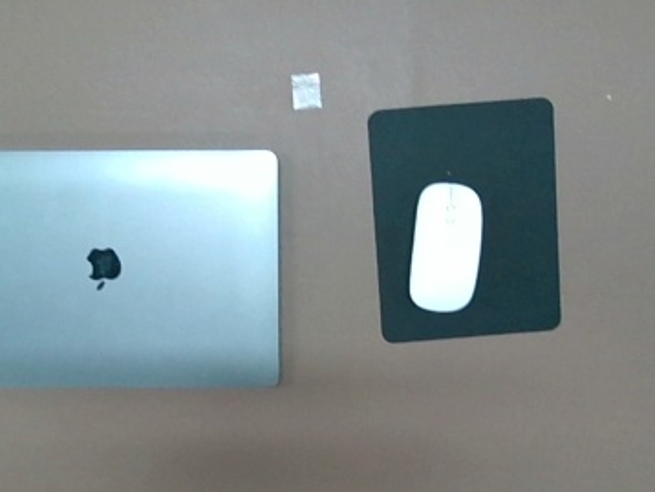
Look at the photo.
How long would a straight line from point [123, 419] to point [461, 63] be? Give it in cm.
I get 44.2 centimetres.
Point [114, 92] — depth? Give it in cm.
That's 62.4 centimetres.
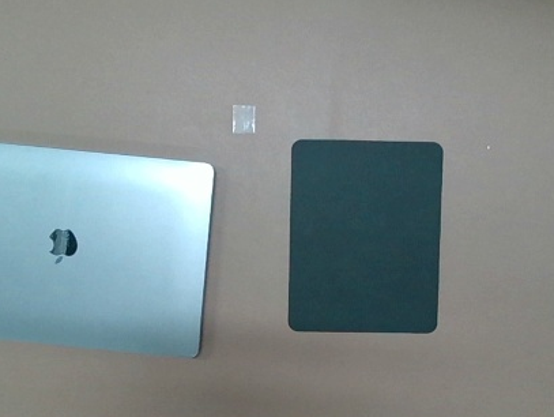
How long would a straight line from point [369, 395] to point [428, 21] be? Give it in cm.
I get 41.1 centimetres.
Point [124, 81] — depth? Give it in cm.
That's 57.7 centimetres.
